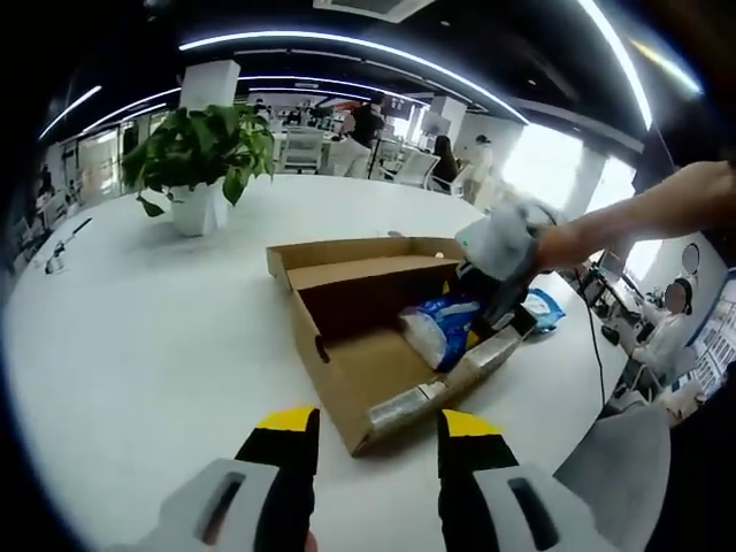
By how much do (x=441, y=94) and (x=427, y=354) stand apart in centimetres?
604.1

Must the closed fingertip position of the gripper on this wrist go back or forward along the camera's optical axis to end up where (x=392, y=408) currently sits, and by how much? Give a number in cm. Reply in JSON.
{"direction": "forward", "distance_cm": 9.2}

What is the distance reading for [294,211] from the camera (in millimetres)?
581

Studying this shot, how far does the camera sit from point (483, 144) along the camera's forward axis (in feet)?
8.536

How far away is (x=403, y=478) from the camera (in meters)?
0.189

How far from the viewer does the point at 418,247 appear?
1.579 ft

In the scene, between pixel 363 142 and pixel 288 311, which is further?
pixel 363 142

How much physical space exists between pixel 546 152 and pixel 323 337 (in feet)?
17.057

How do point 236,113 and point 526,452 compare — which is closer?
point 526,452

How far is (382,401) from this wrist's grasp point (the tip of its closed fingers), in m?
0.138

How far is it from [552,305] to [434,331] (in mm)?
353

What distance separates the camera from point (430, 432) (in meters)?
0.234

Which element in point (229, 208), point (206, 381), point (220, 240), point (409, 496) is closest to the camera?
point (409, 496)

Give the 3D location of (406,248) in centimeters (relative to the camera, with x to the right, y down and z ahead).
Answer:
(5.6, -10.1, 48.5)

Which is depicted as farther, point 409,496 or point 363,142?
point 363,142

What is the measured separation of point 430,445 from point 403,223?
0.585 m

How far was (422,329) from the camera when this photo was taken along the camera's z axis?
31.4 cm

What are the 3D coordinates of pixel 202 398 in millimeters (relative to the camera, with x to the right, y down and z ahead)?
(-189, 107, 194)

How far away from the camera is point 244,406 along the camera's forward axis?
0.678 feet

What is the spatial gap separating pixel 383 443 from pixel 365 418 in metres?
0.089

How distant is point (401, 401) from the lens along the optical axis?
0.225m

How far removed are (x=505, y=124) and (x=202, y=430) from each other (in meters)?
6.002

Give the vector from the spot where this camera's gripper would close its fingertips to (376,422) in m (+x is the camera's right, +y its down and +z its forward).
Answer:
(0.001, 0.063, 0.077)

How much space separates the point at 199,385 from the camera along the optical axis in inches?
7.98

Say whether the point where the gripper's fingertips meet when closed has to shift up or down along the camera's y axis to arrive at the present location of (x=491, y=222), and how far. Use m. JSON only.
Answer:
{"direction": "up", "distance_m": 0.128}

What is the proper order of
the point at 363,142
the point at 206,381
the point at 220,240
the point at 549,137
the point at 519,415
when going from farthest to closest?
1. the point at 549,137
2. the point at 363,142
3. the point at 220,240
4. the point at 519,415
5. the point at 206,381

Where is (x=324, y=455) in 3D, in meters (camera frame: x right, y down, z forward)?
(-0.051, 0.150, 0.192)
